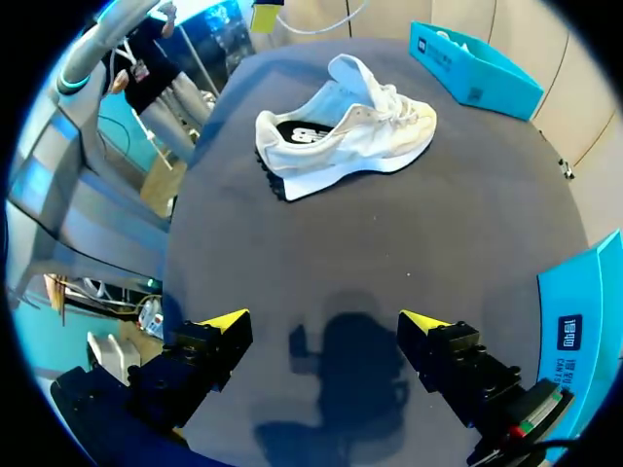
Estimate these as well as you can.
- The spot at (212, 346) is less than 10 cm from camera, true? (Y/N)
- Y.
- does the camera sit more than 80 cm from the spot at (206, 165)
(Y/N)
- N.
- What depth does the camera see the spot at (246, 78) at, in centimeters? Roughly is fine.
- 48 cm.
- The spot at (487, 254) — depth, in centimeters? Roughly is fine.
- 23 cm.
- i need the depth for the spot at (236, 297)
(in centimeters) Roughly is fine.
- 25 cm.
